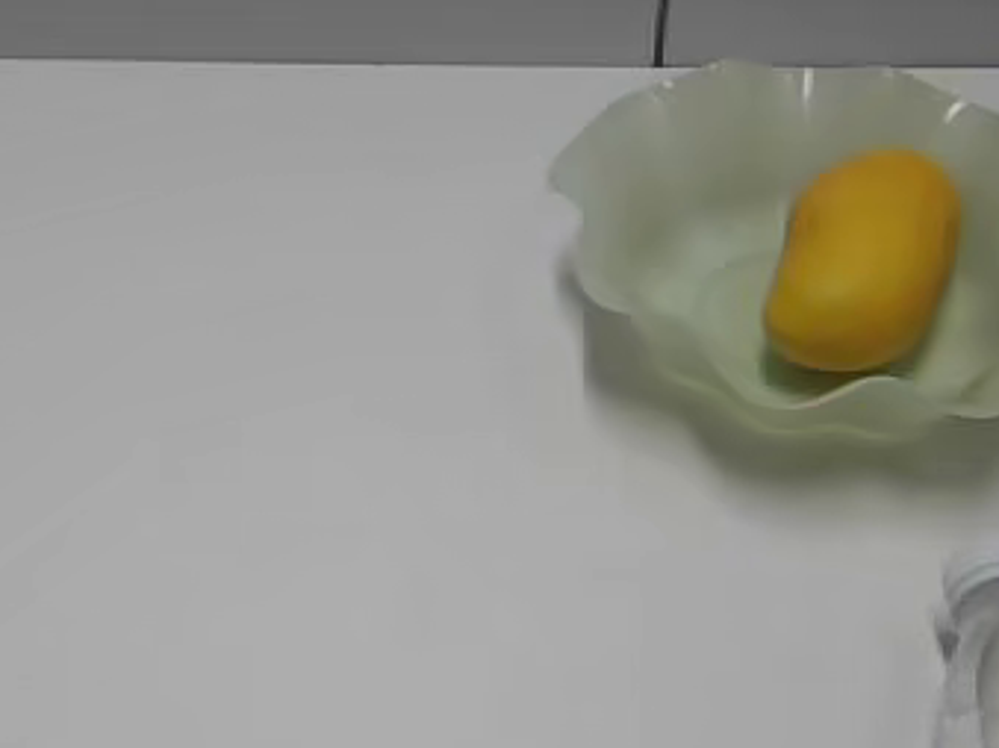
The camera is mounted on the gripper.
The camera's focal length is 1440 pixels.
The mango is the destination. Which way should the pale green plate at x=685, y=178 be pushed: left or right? Right.
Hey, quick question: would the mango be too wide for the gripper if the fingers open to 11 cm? No.
